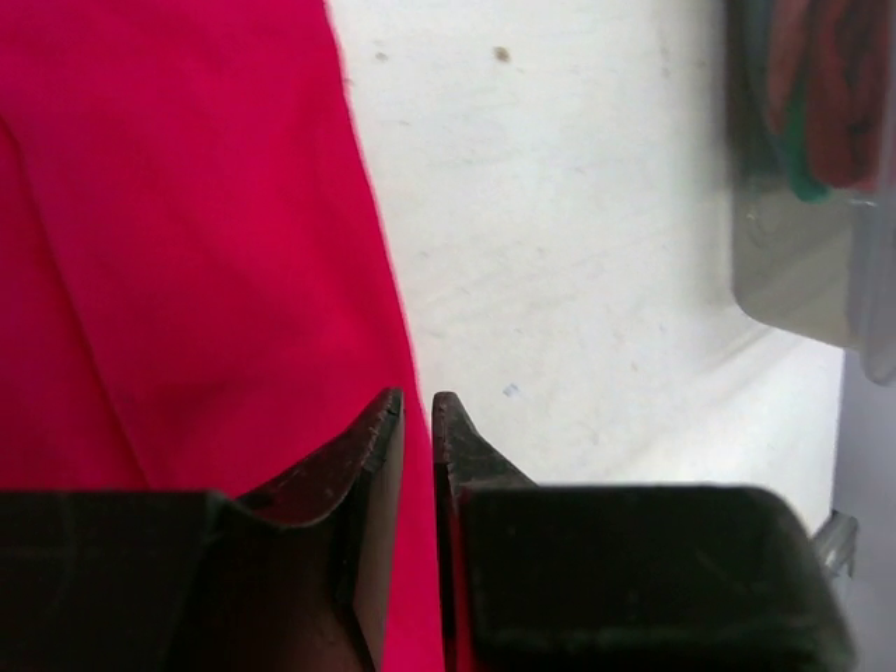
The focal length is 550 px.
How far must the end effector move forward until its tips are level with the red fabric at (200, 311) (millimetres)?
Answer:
24 mm
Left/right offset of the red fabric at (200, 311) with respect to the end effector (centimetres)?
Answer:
left by 6.3 cm
